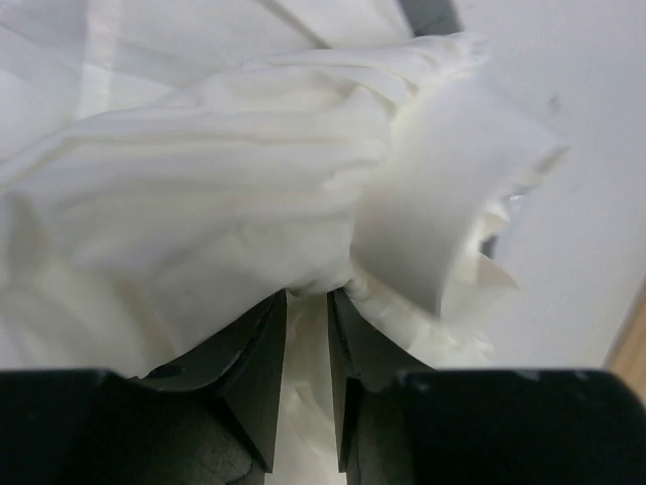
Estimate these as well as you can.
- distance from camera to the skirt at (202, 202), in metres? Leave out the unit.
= 0.131
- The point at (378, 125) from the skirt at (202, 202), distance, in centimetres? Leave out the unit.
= 6.7
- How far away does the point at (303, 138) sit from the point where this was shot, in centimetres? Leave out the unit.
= 13.9
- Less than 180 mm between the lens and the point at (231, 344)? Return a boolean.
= True
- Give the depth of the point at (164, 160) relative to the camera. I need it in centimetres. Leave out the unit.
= 13.0
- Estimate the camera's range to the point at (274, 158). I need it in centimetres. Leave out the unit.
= 13.5
